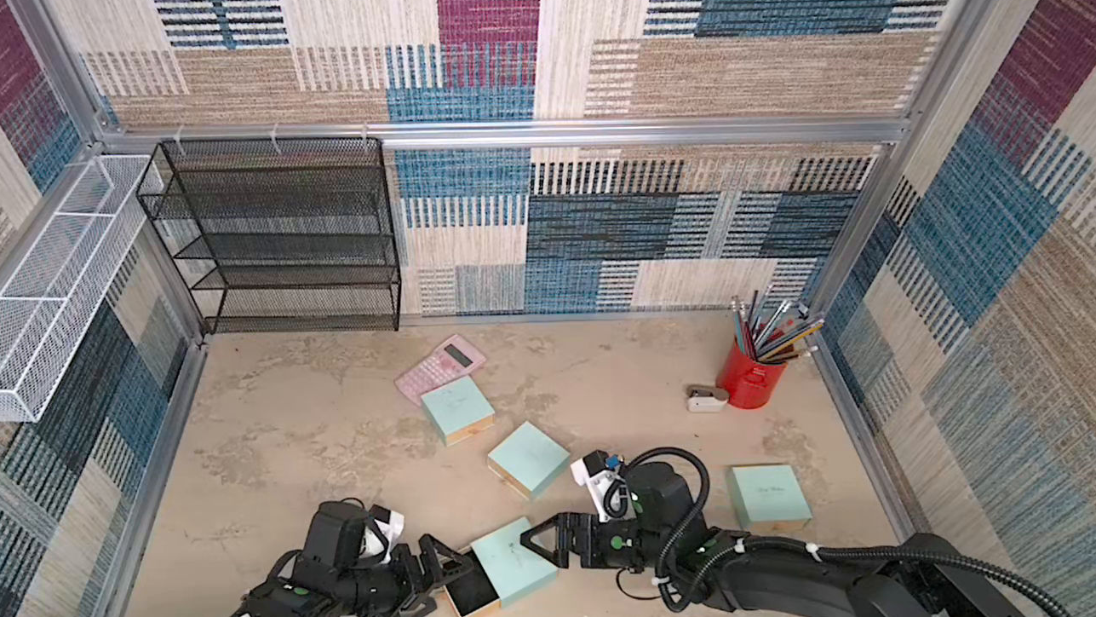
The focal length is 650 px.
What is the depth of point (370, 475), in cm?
102.2
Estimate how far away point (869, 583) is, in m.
0.489
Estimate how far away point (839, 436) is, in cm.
106.4
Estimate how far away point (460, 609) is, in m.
0.852
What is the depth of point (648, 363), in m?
1.179
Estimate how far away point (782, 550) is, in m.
0.616
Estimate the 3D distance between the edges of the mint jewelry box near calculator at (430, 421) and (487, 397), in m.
0.102
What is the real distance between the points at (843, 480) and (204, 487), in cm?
99.9
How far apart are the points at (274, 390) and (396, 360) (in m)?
0.219
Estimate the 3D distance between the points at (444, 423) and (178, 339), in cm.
56.1
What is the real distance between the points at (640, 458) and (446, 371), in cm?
41.7
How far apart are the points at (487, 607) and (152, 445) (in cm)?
65.8
